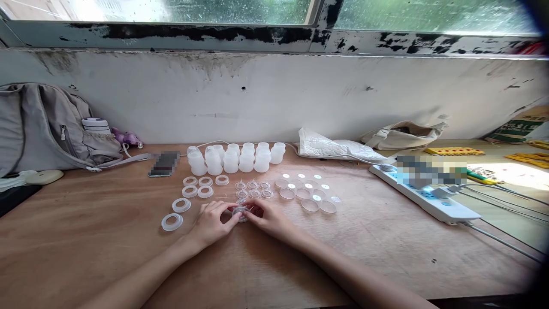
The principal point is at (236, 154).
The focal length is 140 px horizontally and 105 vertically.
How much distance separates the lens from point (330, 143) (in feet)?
1.665

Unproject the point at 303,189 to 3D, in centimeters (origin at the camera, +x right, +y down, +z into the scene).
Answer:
(20.6, 14.2, 41.7)

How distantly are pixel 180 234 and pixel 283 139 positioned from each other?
0.600 m

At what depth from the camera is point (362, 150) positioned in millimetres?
523

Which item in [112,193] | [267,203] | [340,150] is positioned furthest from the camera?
[340,150]

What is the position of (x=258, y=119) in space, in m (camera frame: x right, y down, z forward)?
(0.090, -0.199, 0.576)

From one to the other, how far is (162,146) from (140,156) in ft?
0.421

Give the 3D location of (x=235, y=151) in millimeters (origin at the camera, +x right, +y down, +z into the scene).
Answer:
(-6, -15, 425)

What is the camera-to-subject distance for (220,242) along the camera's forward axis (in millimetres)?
288

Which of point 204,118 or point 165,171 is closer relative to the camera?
point 165,171

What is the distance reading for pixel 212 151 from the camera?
0.407 meters

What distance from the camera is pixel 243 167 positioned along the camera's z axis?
461 millimetres

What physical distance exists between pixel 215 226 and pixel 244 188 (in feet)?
0.540

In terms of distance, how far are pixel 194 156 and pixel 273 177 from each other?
270 millimetres

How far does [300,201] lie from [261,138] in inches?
15.34

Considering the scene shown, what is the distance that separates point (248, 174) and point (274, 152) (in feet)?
0.445

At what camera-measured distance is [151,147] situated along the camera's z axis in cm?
62.3

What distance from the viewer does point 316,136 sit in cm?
53.5

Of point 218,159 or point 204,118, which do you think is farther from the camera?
point 204,118

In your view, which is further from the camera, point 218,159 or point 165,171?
point 165,171

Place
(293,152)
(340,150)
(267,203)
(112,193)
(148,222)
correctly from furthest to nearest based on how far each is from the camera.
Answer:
(293,152), (340,150), (112,193), (148,222), (267,203)

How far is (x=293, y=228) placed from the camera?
0.849ft

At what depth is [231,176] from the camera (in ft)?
1.508
